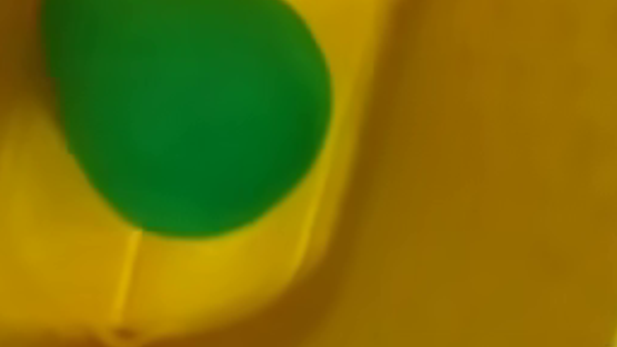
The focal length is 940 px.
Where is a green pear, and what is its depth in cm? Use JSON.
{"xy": [179, 85], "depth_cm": 20.5}
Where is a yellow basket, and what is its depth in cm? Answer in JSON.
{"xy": [512, 179], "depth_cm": 22.9}
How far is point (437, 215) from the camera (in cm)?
24.9
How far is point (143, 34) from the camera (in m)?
0.207
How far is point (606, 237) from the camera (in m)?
0.198
